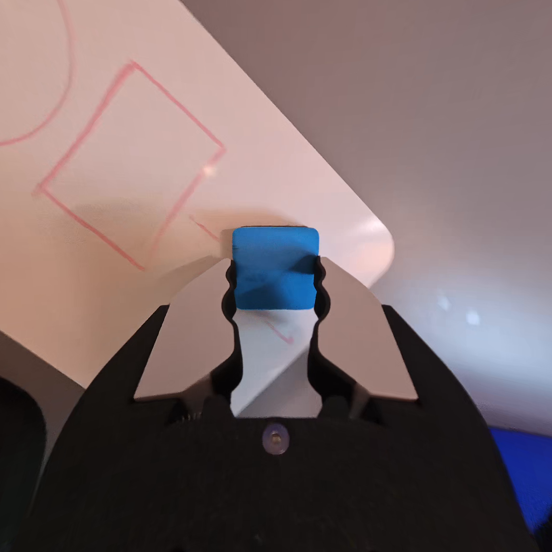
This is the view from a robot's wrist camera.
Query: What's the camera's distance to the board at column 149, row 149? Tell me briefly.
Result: The depth is 14.1 centimetres.
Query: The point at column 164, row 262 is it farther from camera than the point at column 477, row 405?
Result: no
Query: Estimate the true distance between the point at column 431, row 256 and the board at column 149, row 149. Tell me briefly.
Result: Straight line: 19.7 centimetres.
